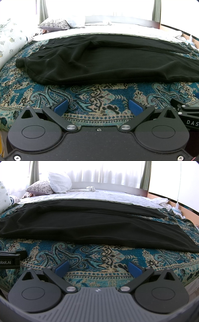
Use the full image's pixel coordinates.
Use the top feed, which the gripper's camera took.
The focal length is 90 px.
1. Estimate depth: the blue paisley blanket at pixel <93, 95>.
15.9 centimeters
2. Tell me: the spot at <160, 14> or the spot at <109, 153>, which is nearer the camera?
the spot at <109, 153>
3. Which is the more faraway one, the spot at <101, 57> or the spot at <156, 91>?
the spot at <101, 57>
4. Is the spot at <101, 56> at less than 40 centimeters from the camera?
yes
